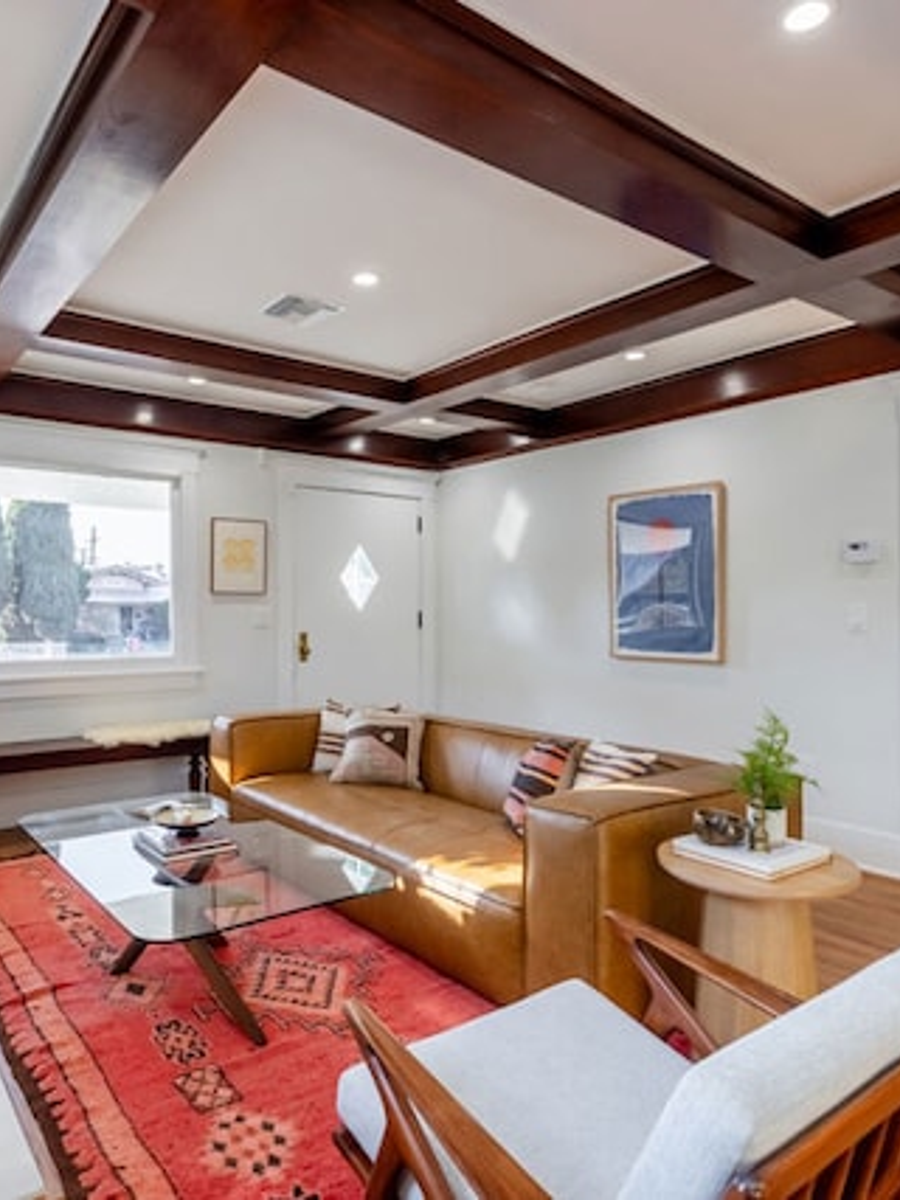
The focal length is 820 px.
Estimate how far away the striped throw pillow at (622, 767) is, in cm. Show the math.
Edge pixels: (573, 777), (661, 764)
Real size ≈ 29.9 cm
Size in pixels = sqrt((661 - 573)^2 + (777 - 764)^2) = 89 px
Distance from the camera = focal length * real size / size in pixels = 820 * 29.9 / 89 = 275.5 cm
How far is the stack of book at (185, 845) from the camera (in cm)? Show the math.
Edge pixels: (134, 844), (237, 845)
Real size ≈ 35.9 cm
Size in pixels = sqrt((237 - 134)^2 + (845 - 844)^2) = 103 px
Distance from the camera = focal length * real size / size in pixels = 820 * 35.9 / 103 = 285.8 cm
